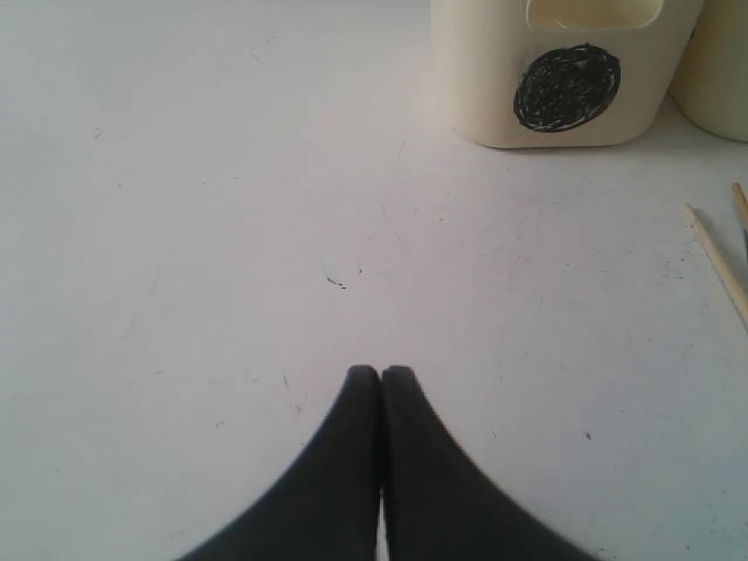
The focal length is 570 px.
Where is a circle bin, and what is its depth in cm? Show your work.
Pixel: (562, 70)
Endpoints: (437, 74), (672, 74)
Size in the image = 672 - 437 = 235 px
True size ~ 15.7 cm
Depth = focal length * true size / size in the image = 570 * 15.7 / 235 = 38.1 cm
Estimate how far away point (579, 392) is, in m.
0.266
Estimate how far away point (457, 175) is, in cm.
39.7
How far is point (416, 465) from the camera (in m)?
0.080
